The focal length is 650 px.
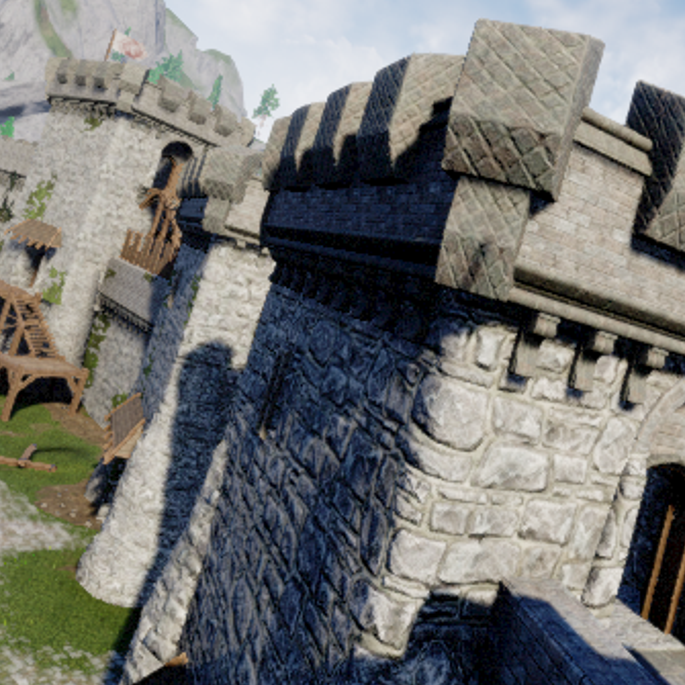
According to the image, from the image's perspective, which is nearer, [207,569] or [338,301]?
[338,301]

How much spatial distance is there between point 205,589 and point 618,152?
1246 cm

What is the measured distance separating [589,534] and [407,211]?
5.23 meters

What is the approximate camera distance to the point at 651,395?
30.0ft

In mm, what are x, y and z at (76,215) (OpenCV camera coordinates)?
(-18016, -9169, 48638)

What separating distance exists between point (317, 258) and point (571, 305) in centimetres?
641

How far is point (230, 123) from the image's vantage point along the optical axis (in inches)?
2047

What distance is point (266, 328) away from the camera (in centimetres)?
1617

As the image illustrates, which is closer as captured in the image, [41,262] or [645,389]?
[645,389]

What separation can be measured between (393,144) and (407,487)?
465cm

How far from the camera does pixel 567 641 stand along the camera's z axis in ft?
24.2

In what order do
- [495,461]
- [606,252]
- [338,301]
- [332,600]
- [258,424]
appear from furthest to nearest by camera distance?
[258,424] > [338,301] > [332,600] > [495,461] > [606,252]

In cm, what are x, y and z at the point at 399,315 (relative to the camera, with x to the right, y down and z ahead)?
(88, -43, 966)

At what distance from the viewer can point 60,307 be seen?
48.6 meters

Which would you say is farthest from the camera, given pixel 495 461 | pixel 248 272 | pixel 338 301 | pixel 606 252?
pixel 248 272

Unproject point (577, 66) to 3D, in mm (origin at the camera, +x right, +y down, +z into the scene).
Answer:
(2582, -3053, 6592)

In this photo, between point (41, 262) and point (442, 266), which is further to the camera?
point (41, 262)

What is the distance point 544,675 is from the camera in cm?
738

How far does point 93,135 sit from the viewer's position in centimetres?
4882

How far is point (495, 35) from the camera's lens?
6.99 metres

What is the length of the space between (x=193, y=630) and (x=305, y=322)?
7.03 metres

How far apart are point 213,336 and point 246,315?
1446 mm

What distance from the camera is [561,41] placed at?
21.9 feet
